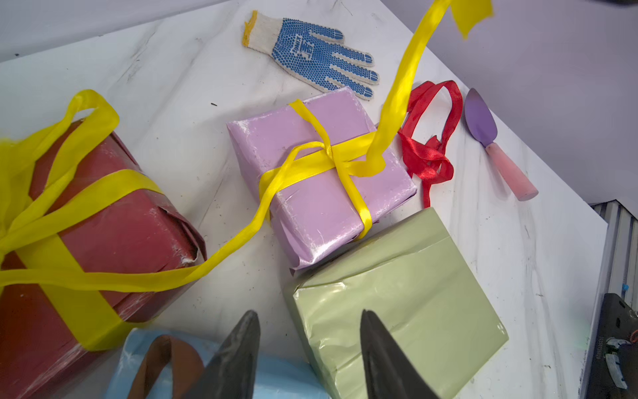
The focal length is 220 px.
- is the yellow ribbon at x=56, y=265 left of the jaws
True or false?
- true
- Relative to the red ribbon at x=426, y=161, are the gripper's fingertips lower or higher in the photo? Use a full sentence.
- In the photo, the gripper's fingertips appear lower than the red ribbon at x=426, y=161.
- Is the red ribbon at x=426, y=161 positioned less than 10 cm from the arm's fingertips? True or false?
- false
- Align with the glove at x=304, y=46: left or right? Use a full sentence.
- The side of the gripper that the glove at x=304, y=46 is on is the left.
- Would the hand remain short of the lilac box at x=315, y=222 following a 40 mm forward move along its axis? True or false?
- true
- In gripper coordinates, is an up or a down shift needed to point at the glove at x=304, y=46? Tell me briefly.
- Go up.
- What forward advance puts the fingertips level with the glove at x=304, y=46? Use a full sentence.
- The gripper's remaining advance to be level with the glove at x=304, y=46 is 36.1 cm.
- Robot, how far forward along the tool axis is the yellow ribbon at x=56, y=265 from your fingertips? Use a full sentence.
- The axial distance from the jaws to the yellow ribbon at x=56, y=265 is 4.0 cm.
